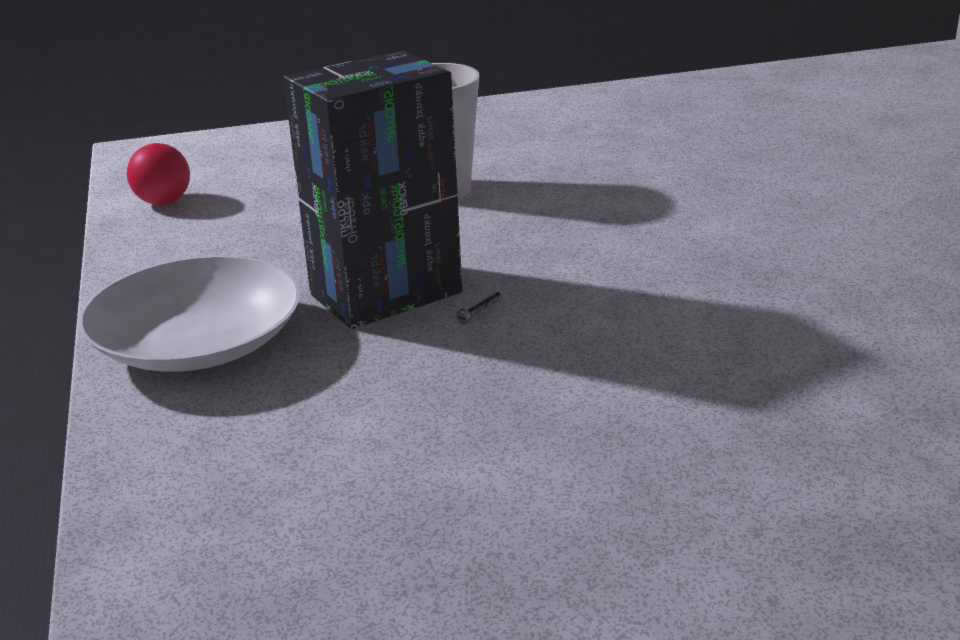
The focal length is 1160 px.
- Could you work out the distance between the box seen at (376, 184) and the ball seen at (158, 174)? Give it in cm.
- roughly 31.3 centimeters
- In three-dimensional space, how far apart are the bolt seen at (467, 314) and the point at (151, 368)? Give it in cm.
- 22.7 centimeters or so.
- Does the bolt seen at (467, 314) lie farther from the camera than the ball seen at (158, 174)? Return a boolean.
- false
- The bowl seen at (190, 312) nearer to the lens than the point at (602, 582)? Return a boolean.
- false
